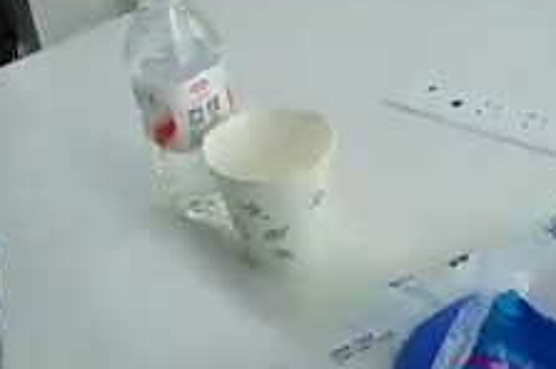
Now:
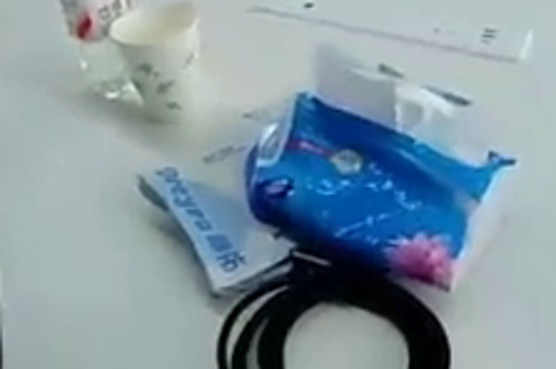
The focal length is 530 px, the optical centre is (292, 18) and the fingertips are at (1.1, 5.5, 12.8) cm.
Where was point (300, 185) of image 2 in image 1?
out of view
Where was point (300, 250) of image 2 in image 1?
out of view
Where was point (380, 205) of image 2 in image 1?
out of view
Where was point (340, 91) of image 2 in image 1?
out of view
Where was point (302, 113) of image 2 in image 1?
[499, 319]
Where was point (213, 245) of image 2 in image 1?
out of view
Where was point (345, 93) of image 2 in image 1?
out of view
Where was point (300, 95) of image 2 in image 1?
[500, 294]
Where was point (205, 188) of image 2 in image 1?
out of view
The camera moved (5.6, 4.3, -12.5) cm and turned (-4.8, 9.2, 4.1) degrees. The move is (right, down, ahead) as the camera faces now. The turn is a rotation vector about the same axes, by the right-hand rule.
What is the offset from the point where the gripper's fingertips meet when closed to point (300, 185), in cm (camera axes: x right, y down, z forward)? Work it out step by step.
Match in image 1: out of view, so can't triangulate
Depth by eye ≈ 29.1 cm
Right of the camera ≈ 0.4 cm
Down from the camera ≈ 9.5 cm
From the fingertips = (right, down, depth) − fingertips = (0.4, 9.5, 29.1) − (1.1, 5.5, 12.8) = (-0.7, 4.0, 16.3) cm
If I closed now, would that point be between the fingertips? no
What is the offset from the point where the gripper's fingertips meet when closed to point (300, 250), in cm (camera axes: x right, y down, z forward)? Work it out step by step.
Match in image 1: out of view, so can't triangulate
Depth by eye ≈ 28.2 cm
Right of the camera ≈ 0.4 cm
Down from the camera ≈ 13.3 cm
From the fingertips = (right, down, depth) − fingertips = (0.4, 13.3, 28.2) − (1.1, 5.5, 12.8) = (-0.7, 7.8, 15.4) cm
If I closed now, would that point be between the fingertips? no
